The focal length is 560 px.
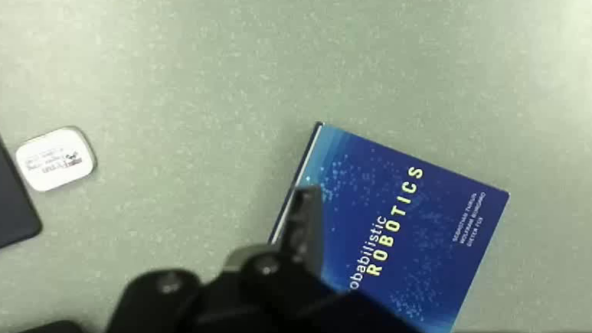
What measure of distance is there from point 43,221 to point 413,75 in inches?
15.90

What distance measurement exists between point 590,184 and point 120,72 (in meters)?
0.561

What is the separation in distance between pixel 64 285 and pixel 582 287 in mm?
617

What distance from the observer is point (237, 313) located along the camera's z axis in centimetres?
11.5

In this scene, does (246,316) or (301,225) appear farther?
(301,225)

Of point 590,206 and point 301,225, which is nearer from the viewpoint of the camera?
point 301,225

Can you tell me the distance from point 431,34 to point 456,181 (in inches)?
6.40

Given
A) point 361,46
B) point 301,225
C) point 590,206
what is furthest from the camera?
point 590,206

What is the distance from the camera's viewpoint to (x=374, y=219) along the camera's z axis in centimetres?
59.6

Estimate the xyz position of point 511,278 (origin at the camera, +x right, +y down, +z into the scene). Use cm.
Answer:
(27.0, 14.1, 68.7)

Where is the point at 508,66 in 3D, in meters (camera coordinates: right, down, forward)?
(0.244, -0.114, 0.618)

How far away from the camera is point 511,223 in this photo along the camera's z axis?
669 millimetres

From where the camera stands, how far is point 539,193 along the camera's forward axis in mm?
665

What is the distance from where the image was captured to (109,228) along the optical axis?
597 mm

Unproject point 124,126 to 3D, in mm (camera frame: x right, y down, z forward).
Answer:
(-166, -40, 573)

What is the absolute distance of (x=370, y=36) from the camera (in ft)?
1.921

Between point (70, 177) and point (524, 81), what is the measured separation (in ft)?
1.625

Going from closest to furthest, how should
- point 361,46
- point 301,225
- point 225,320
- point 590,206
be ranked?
1. point 225,320
2. point 301,225
3. point 361,46
4. point 590,206

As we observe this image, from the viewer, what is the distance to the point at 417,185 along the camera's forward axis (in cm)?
59.5

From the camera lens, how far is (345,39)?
1.911 ft

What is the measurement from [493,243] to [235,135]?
338 mm

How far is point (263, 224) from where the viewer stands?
0.619m
